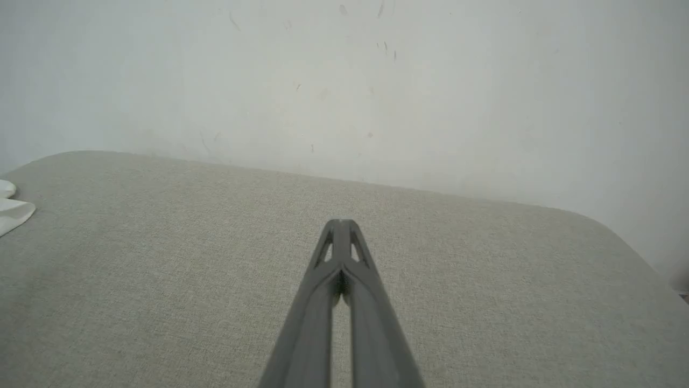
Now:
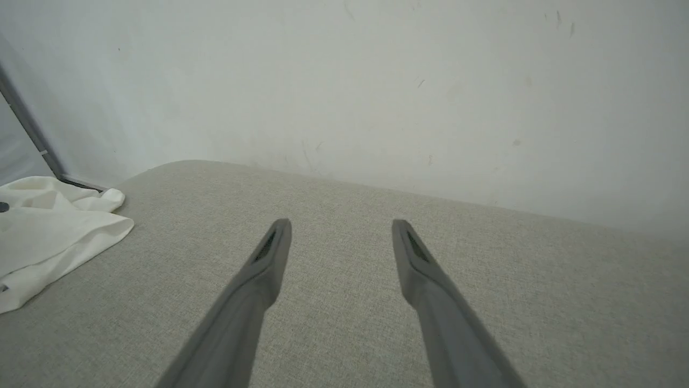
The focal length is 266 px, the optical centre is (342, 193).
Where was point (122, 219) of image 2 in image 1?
[23, 203]
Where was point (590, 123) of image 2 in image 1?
[412, 120]
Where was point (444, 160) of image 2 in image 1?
[323, 148]
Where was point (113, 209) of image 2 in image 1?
[8, 196]
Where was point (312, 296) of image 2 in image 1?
[206, 241]
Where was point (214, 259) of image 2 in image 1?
[122, 227]
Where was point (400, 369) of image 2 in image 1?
[264, 270]
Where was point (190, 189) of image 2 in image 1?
[87, 177]
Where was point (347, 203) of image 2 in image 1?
[239, 181]
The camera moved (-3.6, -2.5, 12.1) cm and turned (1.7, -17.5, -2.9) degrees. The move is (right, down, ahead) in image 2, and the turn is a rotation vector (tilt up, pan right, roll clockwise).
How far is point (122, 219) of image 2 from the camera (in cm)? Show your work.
In image 1: (23, 203)
Lens distortion: too large to triangulate
Depth by eye ≈ 31.2 cm
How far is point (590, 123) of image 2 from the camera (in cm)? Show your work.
In image 1: (412, 120)
Lens distortion: too large to triangulate
Depth by eye ≈ 35.4 cm
